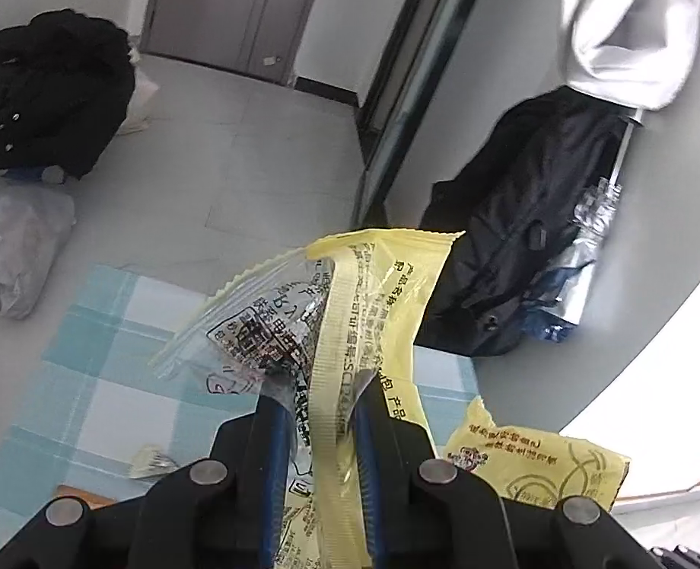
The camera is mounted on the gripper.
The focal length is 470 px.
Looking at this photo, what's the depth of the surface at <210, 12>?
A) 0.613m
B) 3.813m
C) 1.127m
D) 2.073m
D)
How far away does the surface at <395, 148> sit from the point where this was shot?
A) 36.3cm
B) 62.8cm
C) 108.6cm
C)
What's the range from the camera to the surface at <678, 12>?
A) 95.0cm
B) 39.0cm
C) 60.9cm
B)
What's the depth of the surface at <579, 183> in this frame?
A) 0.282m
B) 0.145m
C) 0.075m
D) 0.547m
D)
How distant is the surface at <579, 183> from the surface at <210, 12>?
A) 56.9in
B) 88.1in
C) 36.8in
B)
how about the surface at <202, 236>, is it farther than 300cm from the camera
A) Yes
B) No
B)
